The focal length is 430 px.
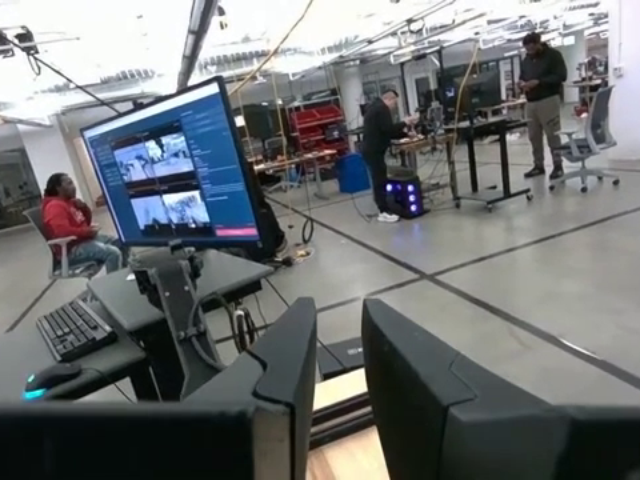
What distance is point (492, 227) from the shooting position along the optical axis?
4435mm

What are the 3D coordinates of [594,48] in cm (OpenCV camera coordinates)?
(343.5, -240.4, 558.1)

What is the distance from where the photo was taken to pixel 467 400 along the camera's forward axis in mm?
60

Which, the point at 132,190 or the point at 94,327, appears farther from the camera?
the point at 132,190

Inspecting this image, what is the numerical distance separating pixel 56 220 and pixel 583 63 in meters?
6.21

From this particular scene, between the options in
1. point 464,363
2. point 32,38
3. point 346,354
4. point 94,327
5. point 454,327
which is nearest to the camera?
point 464,363

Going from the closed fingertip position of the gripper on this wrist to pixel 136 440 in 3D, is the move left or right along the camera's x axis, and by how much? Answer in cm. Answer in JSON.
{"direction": "left", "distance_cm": 2.0}

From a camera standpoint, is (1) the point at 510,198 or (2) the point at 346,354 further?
(1) the point at 510,198

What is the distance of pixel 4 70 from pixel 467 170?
5714 mm

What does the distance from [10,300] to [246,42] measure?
401.1cm

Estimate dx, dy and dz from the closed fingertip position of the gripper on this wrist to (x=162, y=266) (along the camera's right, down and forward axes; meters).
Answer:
(-0.207, 0.014, 0.435)

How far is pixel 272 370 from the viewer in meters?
0.07

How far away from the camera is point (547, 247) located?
12.273ft

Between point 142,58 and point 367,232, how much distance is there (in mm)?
3446

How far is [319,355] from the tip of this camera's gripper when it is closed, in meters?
2.26

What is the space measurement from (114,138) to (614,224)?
4.22 meters

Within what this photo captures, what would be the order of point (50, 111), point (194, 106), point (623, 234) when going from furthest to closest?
point (50, 111) → point (623, 234) → point (194, 106)

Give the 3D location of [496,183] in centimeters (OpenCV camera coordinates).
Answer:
(224.2, -72.2, 561.9)

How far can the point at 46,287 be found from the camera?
4.43 metres

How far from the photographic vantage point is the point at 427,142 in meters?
5.16

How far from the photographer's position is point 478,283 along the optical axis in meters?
3.33

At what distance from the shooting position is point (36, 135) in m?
5.10

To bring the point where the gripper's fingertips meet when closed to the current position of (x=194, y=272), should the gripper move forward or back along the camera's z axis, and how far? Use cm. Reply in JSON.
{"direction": "forward", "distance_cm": 45.0}

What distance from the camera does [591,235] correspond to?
3.83 metres

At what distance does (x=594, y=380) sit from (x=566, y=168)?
4.14 metres

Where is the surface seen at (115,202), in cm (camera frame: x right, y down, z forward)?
(-68.3, -12.7, 140.7)

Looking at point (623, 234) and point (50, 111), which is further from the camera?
point (50, 111)
